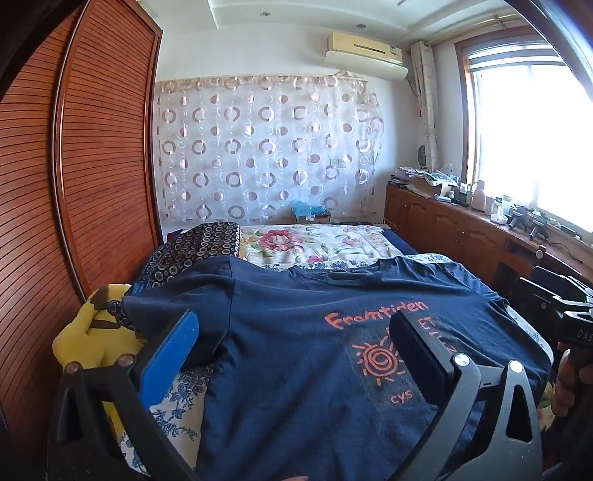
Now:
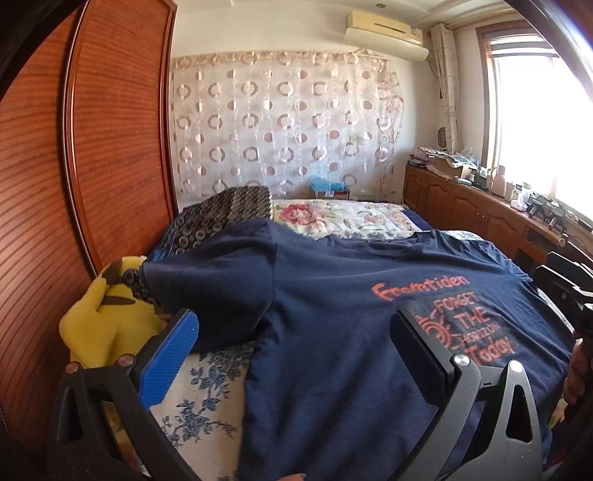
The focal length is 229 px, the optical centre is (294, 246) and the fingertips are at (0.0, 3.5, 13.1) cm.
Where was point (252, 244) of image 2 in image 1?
[215, 281]
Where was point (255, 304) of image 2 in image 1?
[213, 333]
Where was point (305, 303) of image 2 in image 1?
[259, 333]
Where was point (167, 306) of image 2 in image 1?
[144, 333]
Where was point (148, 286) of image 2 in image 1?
[128, 316]
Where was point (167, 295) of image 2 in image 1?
[144, 325]
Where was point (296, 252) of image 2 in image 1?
[254, 287]
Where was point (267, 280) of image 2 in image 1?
[224, 313]
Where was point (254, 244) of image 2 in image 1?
[216, 280]
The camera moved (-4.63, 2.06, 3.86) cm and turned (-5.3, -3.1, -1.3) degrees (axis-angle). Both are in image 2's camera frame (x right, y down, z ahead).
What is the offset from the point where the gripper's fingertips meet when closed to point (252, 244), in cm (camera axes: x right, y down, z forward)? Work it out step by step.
In image 1: (215, 281)
Lens distortion: too large to triangulate
Depth ≈ 29.0 cm
Right of the camera = (x - centre x) * depth / focal length = (252 - 294) * 29.0 / 229 = -5.3 cm
Down from the camera = (y - centre y) * depth / focal length = (244 - 246) * 29.0 / 229 = -0.3 cm
Offset = (right, down, depth) - fingertips = (-5.3, -0.3, 29.0) - (0.0, 3.5, 13.1) = (-5.3, -3.8, 15.9) cm
Between the fingers? no
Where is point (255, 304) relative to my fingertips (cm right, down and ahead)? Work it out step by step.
In image 1: (213, 333)
Lens distortion: too large to triangulate
Depth ≈ 22.8 cm
Right of the camera ≈ -4.0 cm
Down from the camera ≈ 6.0 cm
Offset = (right, down, depth) - fingertips = (-4.0, 6.0, 22.8) - (0.0, 3.5, 13.1) = (-4.0, 2.5, 9.7) cm
Between the fingers? no
